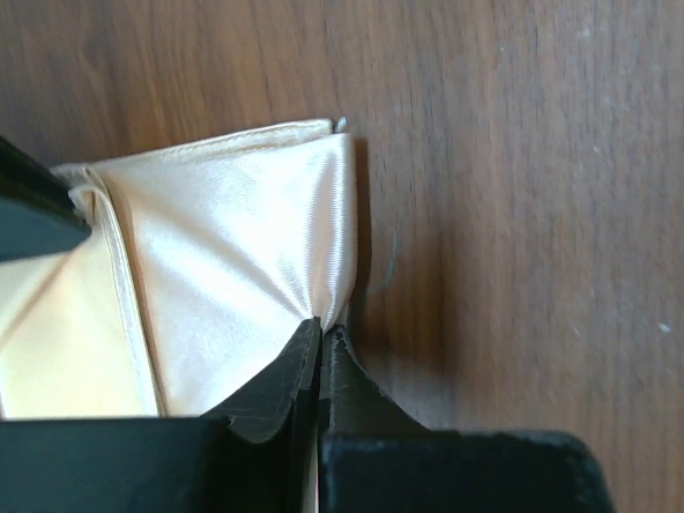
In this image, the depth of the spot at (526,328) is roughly 0.136 meters.
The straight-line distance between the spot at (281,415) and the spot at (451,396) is 0.088 meters.
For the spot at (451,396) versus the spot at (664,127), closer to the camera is the spot at (664,127).
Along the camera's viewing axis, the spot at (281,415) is 0.076 meters out.
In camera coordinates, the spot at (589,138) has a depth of 0.122 meters.
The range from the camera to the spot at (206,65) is 0.152 meters.
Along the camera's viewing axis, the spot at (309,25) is 0.139 meters out.
